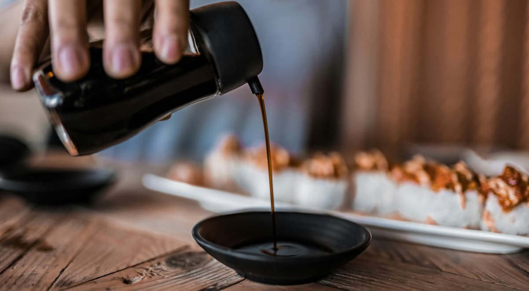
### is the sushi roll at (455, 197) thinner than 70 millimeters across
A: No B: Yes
B

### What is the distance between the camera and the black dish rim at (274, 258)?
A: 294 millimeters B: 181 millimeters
A

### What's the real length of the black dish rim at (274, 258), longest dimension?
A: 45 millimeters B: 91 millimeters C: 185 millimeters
B

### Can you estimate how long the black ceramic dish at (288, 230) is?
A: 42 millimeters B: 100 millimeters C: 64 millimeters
B

